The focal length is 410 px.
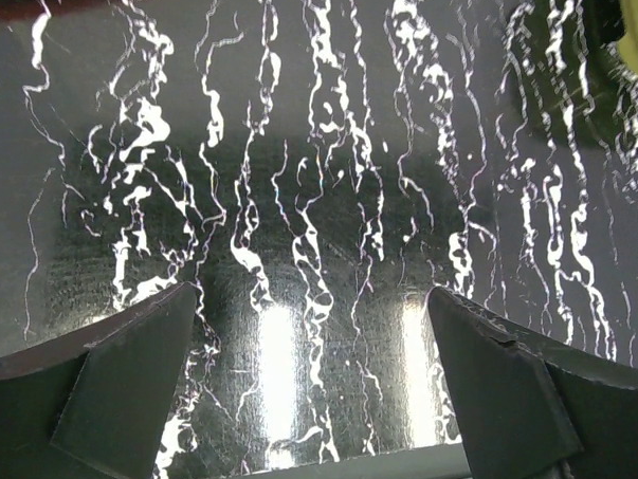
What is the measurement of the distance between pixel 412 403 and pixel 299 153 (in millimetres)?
255

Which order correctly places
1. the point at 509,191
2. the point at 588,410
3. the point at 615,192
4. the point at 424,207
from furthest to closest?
the point at 615,192 → the point at 509,191 → the point at 424,207 → the point at 588,410

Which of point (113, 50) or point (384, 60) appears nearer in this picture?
point (113, 50)

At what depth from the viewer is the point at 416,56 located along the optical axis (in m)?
0.451

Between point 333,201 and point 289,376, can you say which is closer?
point 289,376

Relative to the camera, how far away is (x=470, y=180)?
44.4 cm

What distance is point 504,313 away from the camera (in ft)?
1.406

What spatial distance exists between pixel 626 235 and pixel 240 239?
471mm

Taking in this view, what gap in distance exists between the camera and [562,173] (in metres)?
0.488

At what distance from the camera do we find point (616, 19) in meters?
0.564

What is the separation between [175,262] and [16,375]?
280mm

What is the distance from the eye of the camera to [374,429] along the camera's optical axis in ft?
1.195

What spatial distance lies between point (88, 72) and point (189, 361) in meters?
0.254

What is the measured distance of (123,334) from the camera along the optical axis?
9.5cm

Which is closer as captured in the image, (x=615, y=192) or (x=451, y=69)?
(x=451, y=69)

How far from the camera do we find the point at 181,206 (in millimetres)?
346

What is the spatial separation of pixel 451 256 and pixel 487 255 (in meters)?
0.045

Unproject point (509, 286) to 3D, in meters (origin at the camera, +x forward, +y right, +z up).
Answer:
(0.436, 0.202, -0.049)

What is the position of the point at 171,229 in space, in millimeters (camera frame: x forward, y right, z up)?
(340, -122, 8)

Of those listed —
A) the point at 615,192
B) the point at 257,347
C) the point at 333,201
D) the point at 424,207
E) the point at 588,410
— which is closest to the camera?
the point at 588,410

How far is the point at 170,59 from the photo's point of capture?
0.366 m

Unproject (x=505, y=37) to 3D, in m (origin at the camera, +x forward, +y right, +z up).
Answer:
(0.499, 0.226, 0.245)

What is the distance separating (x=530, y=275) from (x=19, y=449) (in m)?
0.474
